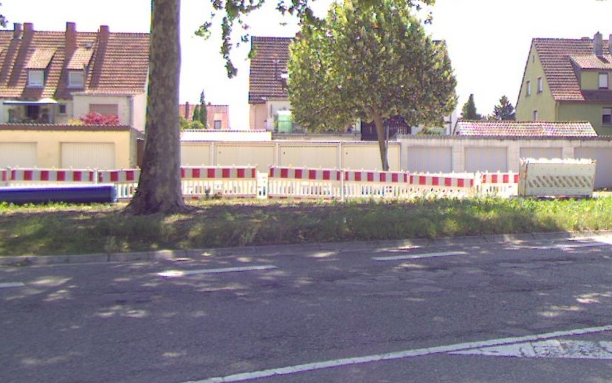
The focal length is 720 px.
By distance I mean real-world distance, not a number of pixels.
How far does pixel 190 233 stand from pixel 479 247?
4.27 metres

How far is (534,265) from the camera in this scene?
29.4 feet

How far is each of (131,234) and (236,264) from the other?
2522 mm

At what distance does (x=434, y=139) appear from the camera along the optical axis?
36.5 metres

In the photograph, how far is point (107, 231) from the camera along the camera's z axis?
10.8m

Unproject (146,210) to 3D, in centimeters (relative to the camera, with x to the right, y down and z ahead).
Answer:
(-294, 32, 1377)

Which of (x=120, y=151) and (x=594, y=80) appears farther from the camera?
(x=594, y=80)

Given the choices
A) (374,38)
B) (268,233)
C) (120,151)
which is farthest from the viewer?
(120,151)

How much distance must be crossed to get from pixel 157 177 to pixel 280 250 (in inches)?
205

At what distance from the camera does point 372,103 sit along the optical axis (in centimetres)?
2706

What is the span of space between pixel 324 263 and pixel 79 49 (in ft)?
171

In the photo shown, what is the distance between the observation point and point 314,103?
26901 mm

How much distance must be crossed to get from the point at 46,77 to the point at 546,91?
127ft

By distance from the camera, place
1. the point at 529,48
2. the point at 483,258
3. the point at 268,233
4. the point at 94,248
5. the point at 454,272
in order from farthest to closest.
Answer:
the point at 529,48, the point at 268,233, the point at 94,248, the point at 483,258, the point at 454,272

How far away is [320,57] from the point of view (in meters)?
27.5

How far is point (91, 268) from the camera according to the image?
29.1 feet

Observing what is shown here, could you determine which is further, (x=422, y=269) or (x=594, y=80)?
(x=594, y=80)

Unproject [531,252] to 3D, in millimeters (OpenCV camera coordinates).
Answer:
(3189, 829, 9987)

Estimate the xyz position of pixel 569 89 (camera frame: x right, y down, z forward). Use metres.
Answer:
(21.28, -7.86, 56.01)

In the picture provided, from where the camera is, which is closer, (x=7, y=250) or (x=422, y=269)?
(x=422, y=269)

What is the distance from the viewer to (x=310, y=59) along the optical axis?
27753 mm

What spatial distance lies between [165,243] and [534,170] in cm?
1258

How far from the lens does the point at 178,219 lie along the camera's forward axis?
12407 mm
